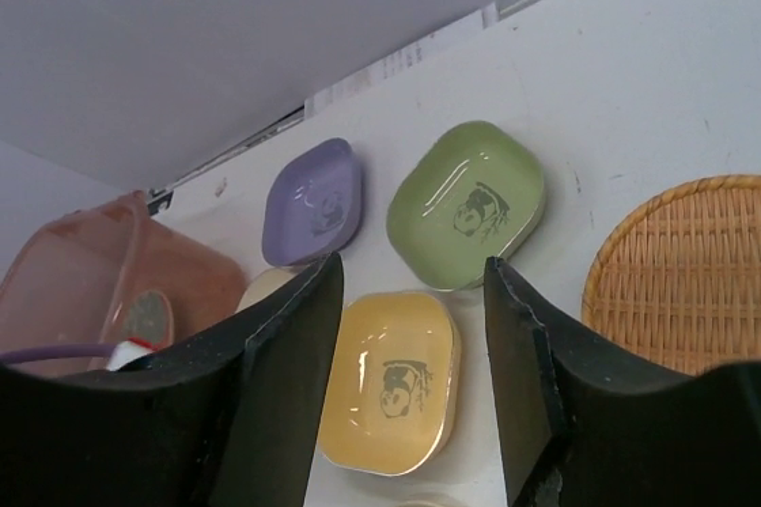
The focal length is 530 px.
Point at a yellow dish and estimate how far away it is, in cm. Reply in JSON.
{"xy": [390, 392], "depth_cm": 46.7}
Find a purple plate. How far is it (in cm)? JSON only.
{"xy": [315, 195], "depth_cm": 64.7}
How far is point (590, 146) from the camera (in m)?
0.449
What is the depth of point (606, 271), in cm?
37.5
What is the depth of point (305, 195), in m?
0.652
